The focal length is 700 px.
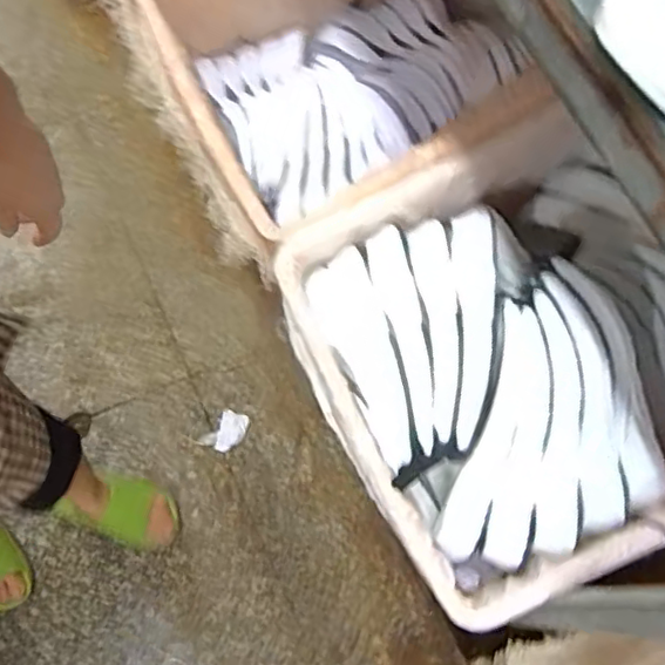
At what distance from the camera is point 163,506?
1163 mm

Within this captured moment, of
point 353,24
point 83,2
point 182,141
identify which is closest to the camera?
point 182,141

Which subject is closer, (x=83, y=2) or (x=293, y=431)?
(x=293, y=431)

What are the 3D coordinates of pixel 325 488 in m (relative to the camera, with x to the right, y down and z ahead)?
(-0.015, 0.281, 1.230)

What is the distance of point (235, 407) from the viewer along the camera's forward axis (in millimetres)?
1270

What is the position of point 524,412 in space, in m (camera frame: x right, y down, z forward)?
(0.198, 0.089, 0.771)

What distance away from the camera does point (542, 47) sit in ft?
1.386

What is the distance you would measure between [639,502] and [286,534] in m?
0.615

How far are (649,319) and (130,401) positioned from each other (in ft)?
2.728

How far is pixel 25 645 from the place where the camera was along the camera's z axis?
105.4 cm

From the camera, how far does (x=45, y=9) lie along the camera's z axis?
5.271 feet

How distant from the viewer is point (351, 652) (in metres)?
1.143

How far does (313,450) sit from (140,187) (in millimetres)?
643

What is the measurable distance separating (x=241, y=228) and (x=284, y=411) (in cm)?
46.1

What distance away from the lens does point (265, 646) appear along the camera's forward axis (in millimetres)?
1117

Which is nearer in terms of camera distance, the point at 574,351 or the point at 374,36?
the point at 574,351

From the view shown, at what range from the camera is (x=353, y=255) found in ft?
2.839

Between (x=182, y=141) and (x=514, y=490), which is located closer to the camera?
(x=514, y=490)

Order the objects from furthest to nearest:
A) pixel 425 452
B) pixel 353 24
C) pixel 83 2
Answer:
pixel 83 2 > pixel 353 24 > pixel 425 452

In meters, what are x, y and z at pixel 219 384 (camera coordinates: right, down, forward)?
(-0.212, 0.099, 1.285)

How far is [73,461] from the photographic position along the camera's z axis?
945 millimetres

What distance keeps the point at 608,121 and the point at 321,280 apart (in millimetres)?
485

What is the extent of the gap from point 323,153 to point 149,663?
86.1 centimetres
